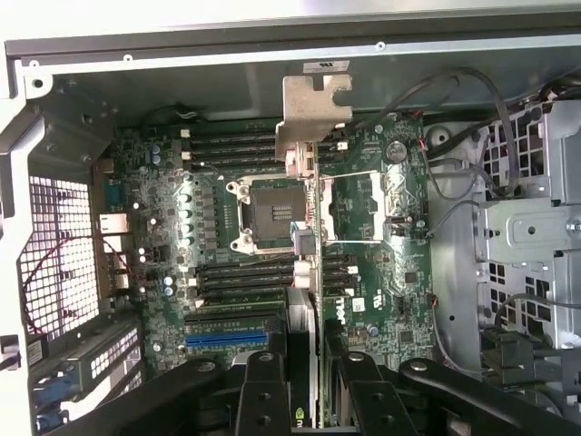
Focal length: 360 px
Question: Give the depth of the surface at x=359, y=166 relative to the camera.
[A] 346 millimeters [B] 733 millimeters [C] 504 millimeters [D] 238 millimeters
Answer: A

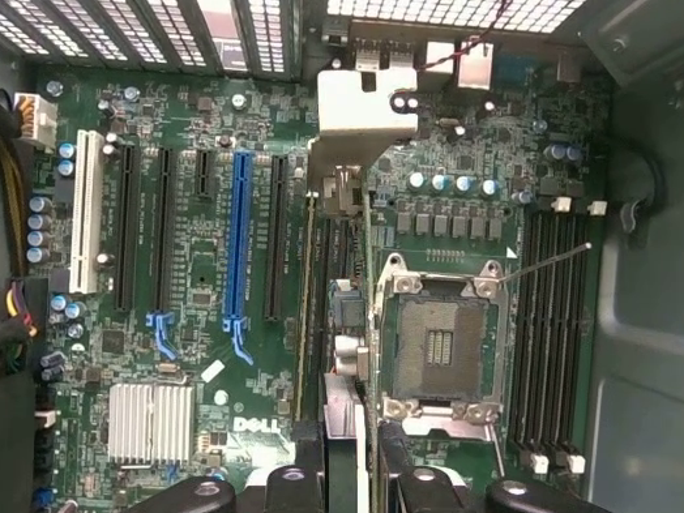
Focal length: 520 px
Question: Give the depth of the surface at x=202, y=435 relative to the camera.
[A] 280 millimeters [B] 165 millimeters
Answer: A

